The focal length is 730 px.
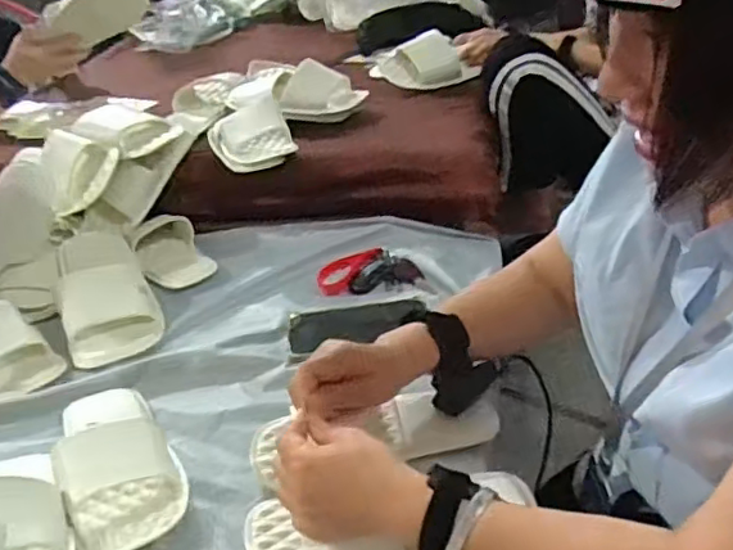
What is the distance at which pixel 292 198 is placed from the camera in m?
1.014

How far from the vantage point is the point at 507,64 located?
105.9 centimetres

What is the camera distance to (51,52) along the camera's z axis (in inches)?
49.71

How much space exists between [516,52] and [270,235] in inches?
17.36

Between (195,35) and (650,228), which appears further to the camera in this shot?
(195,35)

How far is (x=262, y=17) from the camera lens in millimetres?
1695

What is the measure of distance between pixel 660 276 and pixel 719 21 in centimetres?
21.9

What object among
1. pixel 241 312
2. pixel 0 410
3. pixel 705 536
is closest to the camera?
pixel 705 536

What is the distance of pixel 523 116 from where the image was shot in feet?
3.958

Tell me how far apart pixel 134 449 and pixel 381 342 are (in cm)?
24.6

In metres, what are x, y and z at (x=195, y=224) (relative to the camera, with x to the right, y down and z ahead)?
(-0.239, -0.071, 1.022)

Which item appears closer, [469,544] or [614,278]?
[469,544]

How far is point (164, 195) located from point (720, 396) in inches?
31.24

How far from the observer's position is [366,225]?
96.9 centimetres

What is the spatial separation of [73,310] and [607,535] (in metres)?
0.640

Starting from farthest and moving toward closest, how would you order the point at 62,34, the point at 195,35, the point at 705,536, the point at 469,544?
1. the point at 195,35
2. the point at 62,34
3. the point at 469,544
4. the point at 705,536

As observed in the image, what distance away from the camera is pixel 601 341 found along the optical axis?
0.622 meters

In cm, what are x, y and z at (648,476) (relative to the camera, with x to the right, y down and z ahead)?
(23.2, 16.5, 59.8)

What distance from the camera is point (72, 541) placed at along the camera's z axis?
580 mm

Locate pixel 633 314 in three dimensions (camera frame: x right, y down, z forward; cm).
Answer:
(21.4, 3.1, 58.5)

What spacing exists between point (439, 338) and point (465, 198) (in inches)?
12.15

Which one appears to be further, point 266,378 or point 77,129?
point 77,129

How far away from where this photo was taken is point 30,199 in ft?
3.140
